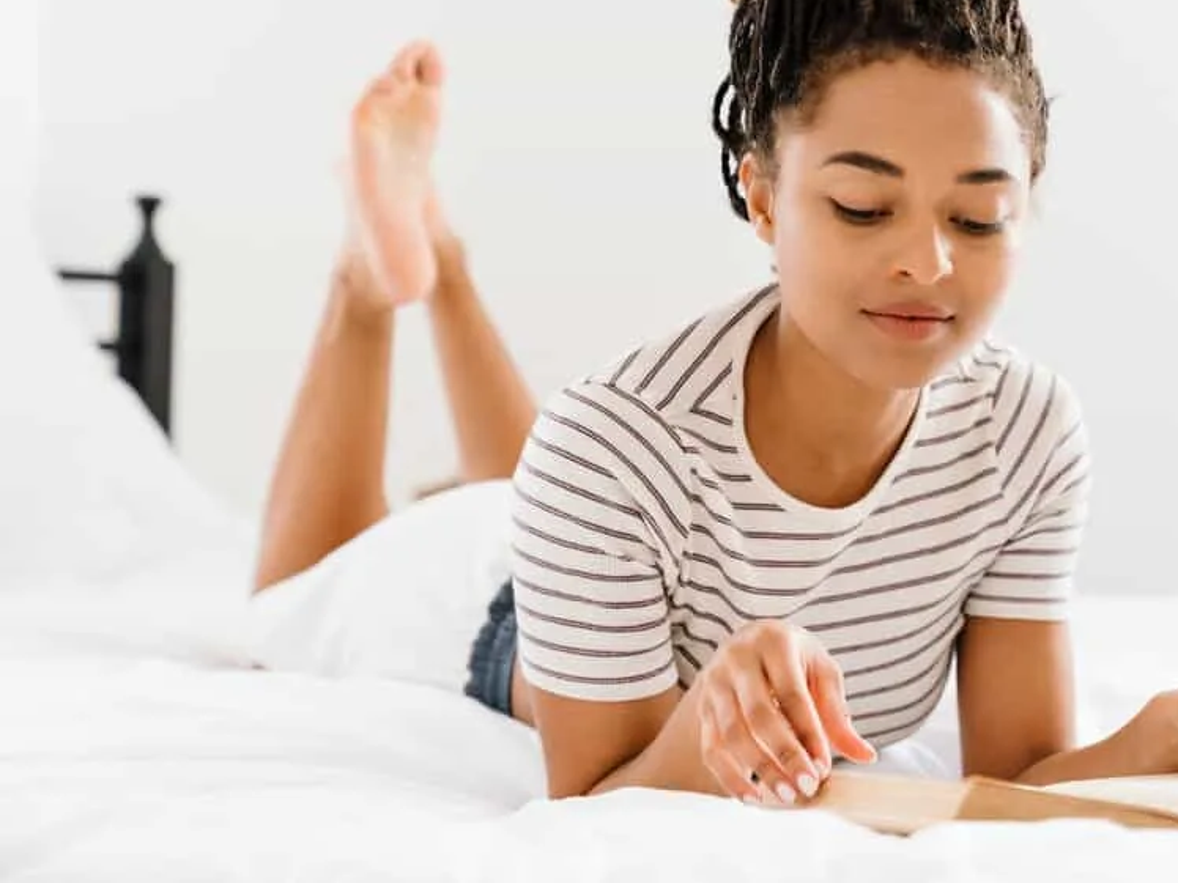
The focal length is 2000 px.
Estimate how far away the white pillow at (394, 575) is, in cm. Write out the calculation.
Edge pixels: (255, 595), (496, 593)
Real size ≈ 20.5 cm
Size in pixels = √((496 - 255)² + (595 - 593)²) = 241 px
Distance from the camera = focal length × real size / size in pixels = 2000 × 20.5 / 241 = 170.1 cm
